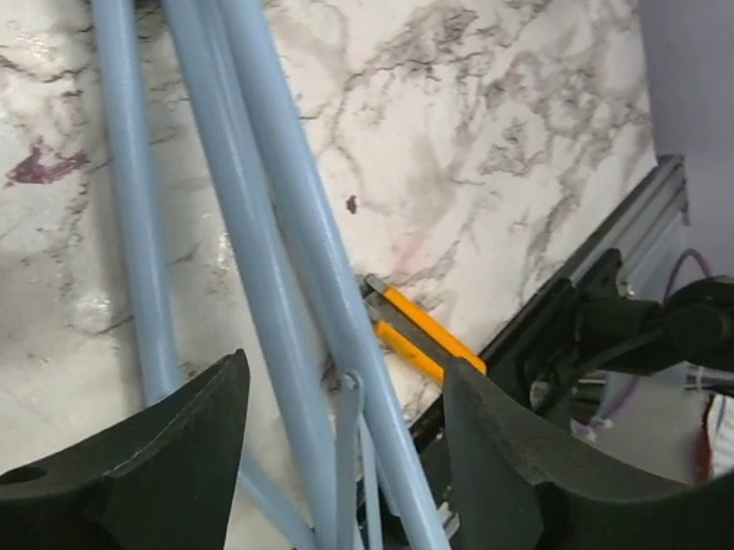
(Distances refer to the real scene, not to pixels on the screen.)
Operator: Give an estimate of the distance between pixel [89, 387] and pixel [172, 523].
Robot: It's about 0.140 metres.
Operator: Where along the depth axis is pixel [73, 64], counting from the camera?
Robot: Estimated at 0.203 metres.
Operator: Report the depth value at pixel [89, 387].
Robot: The depth is 0.211 metres.
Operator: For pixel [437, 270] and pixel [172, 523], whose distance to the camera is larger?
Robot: It would be pixel [437, 270].
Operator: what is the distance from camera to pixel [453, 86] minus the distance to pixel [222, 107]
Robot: Estimated 0.163 metres.
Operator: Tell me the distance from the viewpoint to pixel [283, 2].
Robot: Maybe 0.267 metres.
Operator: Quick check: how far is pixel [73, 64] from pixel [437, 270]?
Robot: Somewhere around 0.225 metres.
